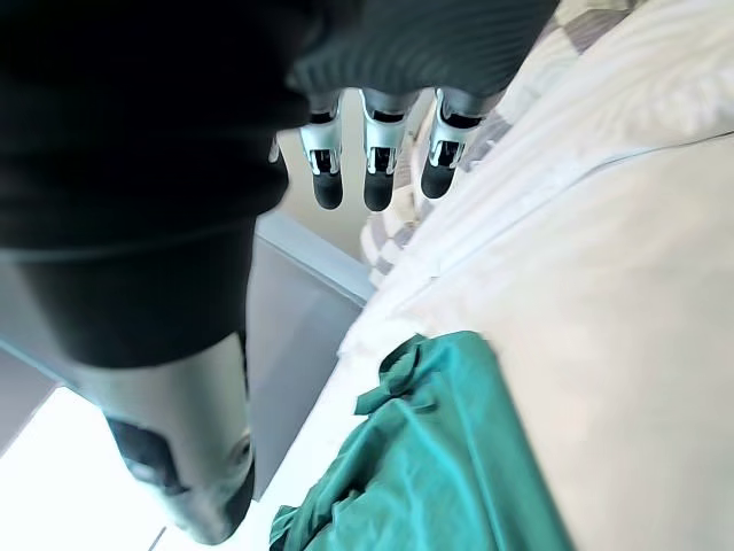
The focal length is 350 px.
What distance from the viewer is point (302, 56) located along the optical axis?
60mm

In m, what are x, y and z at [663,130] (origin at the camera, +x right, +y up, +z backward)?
(0.253, 0.131, -0.283)

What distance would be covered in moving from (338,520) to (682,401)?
288 millimetres

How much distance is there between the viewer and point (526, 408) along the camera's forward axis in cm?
24.9

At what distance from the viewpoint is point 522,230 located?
0.425 meters

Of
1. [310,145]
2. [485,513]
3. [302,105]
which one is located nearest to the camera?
[302,105]

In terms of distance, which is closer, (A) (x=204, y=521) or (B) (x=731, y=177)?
(A) (x=204, y=521)

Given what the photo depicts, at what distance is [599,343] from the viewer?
23.6cm

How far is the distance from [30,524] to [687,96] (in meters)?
2.170

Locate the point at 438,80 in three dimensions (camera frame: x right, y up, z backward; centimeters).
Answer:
(1.8, 4.7, -7.8)

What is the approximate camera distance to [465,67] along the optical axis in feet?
0.246

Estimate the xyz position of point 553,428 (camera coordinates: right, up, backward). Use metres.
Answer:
(0.126, -0.090, -0.224)

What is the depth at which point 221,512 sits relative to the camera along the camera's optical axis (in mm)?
82

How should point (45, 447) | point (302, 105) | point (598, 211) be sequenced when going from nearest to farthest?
point (302, 105) → point (598, 211) → point (45, 447)

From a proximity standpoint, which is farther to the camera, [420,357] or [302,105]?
[420,357]

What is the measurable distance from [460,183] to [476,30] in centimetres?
63.9

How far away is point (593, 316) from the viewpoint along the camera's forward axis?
254 mm

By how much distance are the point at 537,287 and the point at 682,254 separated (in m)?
0.114

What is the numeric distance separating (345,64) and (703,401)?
0.226 m

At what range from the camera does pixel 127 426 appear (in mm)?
65

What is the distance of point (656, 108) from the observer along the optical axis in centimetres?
28.9

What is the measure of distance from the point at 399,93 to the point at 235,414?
81 mm

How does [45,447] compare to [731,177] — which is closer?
[731,177]
